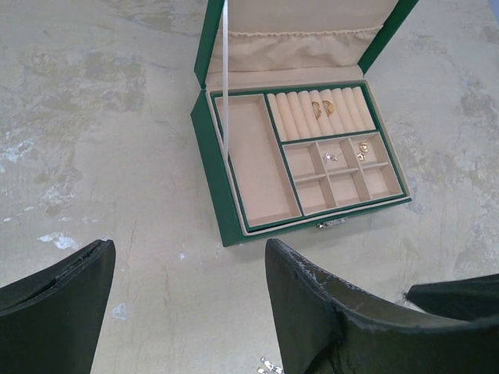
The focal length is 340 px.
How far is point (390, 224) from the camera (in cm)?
45.4
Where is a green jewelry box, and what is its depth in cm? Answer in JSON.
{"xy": [307, 171], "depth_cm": 39.4}
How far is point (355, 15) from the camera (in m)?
0.366
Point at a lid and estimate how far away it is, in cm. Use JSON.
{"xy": [289, 34], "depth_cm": 35.7}
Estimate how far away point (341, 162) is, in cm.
41.1
